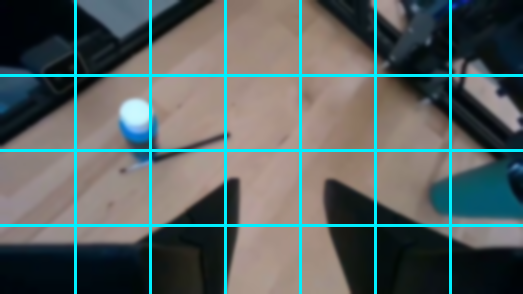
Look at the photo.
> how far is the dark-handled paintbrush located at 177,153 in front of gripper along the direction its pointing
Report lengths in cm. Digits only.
21.3
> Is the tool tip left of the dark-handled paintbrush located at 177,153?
nope
